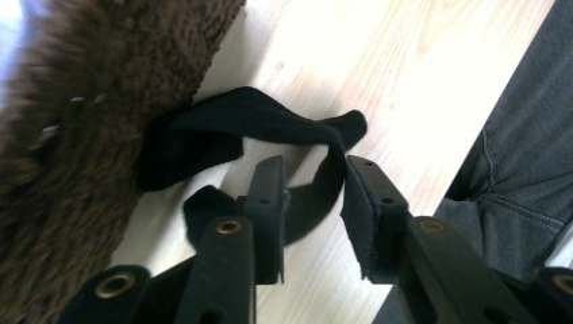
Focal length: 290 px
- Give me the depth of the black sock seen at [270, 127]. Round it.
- The black sock seen at [270, 127] sits about 5 in away.
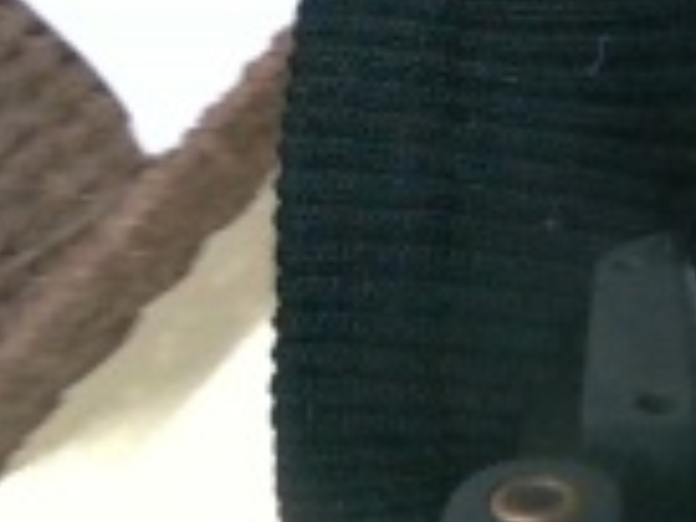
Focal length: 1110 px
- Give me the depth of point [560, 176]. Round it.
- Point [560, 176] sits about 5 in away.
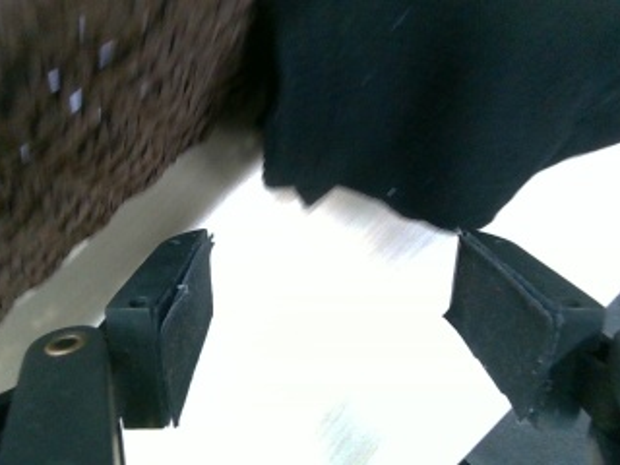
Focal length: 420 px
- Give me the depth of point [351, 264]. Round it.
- Point [351, 264] sits about 7 in away.
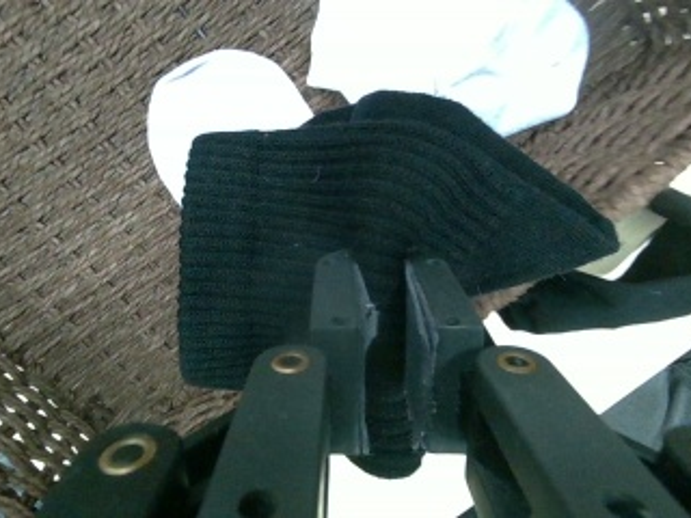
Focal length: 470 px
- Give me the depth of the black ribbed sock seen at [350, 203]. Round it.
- The black ribbed sock seen at [350, 203] sits about 5 in away.
